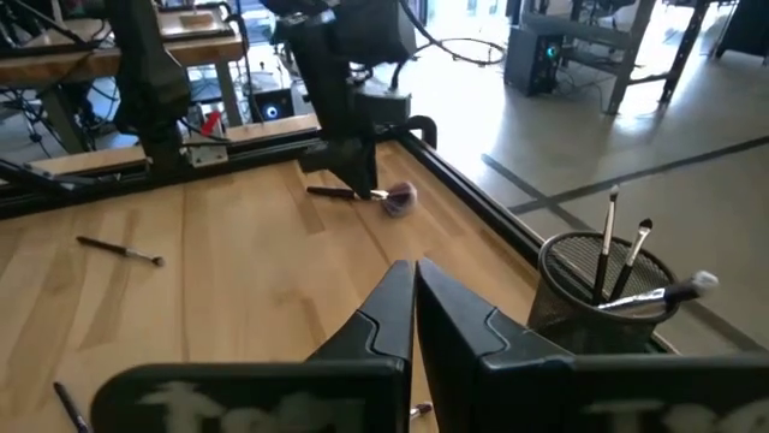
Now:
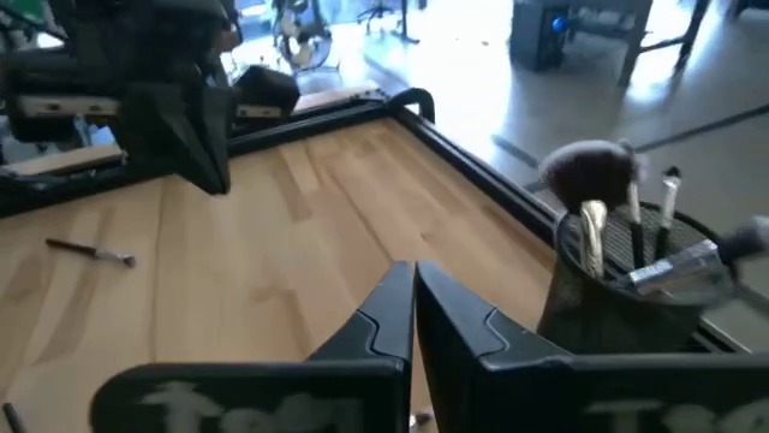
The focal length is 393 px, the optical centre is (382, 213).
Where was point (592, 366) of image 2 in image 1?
on the gripper
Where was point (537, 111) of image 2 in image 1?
[529, 134]
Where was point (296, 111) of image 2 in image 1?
[306, 129]
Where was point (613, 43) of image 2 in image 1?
[603, 74]
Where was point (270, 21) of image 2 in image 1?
[270, 27]
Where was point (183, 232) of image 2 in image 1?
[205, 238]
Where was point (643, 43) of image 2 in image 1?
[632, 76]
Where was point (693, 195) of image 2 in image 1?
[672, 225]
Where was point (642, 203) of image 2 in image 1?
[613, 238]
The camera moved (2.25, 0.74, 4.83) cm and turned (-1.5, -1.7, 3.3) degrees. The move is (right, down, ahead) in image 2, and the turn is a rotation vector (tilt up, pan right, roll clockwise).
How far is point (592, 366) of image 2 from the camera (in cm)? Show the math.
In image 1: it moves with the camera, so can't triangulate
Estimated depth ≈ 3.6 cm
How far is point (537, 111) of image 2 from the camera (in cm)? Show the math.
In image 1: (529, 134)
Lens distortion: small
Corrected for the turn = (529, 134) rotated by (1.5, 1.7, -3.3) degrees = (538, 113)
Disparity in y = 113 − 111 = 2 px, too small to triangulate
Estimated depth ≈ 256.5 cm
